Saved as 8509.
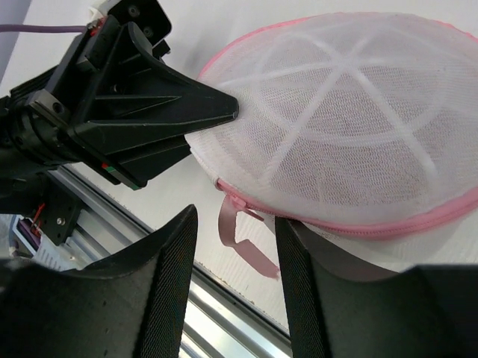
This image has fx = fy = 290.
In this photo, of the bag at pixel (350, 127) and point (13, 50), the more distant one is point (13, 50).
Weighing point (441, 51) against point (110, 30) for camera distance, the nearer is point (441, 51).
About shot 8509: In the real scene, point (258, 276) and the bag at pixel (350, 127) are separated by 165 mm, point to point.
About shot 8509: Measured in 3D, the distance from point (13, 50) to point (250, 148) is 669 mm.
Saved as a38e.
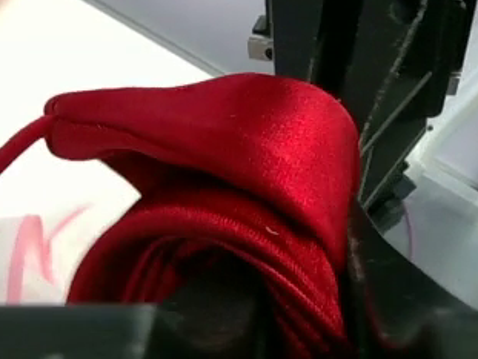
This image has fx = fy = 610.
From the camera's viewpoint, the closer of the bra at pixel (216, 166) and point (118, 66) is the bra at pixel (216, 166).
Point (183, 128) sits 109 mm from the camera.
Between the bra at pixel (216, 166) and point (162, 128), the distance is 14 mm.
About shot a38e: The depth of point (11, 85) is 593 mm.
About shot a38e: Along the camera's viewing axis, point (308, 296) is 93 mm out.
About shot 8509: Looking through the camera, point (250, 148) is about 133 mm away.
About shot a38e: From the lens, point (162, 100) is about 117 mm away.
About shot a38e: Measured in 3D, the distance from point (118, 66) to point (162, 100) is 594 mm.
